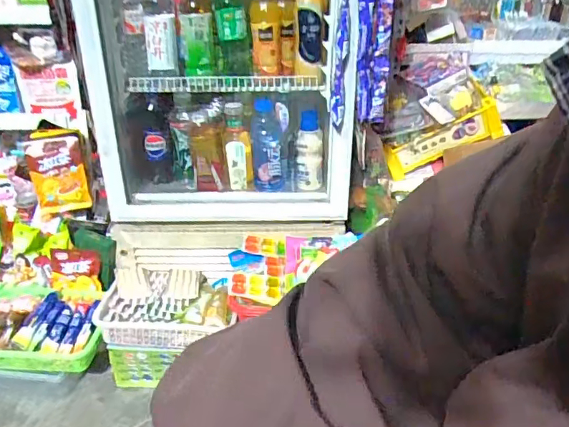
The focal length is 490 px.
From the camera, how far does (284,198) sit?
3.513 ft

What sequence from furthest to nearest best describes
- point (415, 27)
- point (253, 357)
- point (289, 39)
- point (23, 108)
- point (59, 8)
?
point (415, 27) → point (23, 108) → point (289, 39) → point (59, 8) → point (253, 357)

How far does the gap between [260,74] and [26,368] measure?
2.406 feet

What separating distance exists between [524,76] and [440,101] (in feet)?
0.957

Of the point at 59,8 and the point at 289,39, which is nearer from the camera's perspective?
the point at 59,8

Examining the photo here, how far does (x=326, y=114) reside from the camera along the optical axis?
3.589ft

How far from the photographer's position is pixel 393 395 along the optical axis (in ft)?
0.908

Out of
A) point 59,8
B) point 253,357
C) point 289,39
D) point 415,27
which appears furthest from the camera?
point 415,27

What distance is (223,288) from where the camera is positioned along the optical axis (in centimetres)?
100.1

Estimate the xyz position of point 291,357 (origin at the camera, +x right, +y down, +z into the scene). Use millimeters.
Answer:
(4, 86, 295)

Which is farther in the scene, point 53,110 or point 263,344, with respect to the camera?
point 53,110

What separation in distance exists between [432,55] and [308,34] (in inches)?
17.57

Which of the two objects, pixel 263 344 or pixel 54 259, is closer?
pixel 263 344

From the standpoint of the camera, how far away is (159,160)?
1.132 meters

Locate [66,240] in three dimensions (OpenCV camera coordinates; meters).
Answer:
(-0.465, 0.057, 1.050)

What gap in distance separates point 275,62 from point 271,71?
19 mm

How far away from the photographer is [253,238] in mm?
1043

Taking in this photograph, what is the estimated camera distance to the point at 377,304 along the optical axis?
0.294 metres

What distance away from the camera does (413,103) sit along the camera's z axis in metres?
1.142

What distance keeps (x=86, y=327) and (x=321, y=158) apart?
0.599 m

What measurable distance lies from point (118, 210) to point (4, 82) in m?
0.406

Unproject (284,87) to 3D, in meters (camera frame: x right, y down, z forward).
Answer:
(0.000, -0.261, 1.023)

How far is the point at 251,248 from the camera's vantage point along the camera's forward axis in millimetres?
1037
